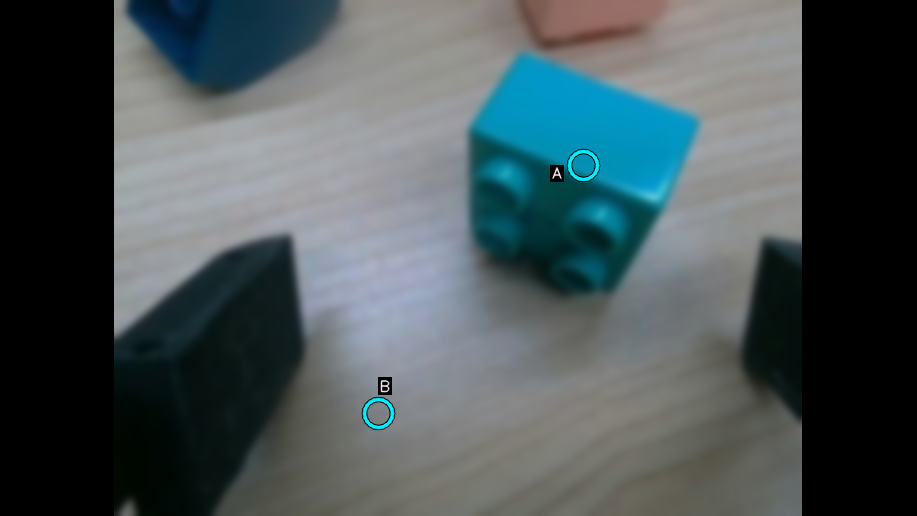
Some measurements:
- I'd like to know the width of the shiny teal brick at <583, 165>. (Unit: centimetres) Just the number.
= 3.2
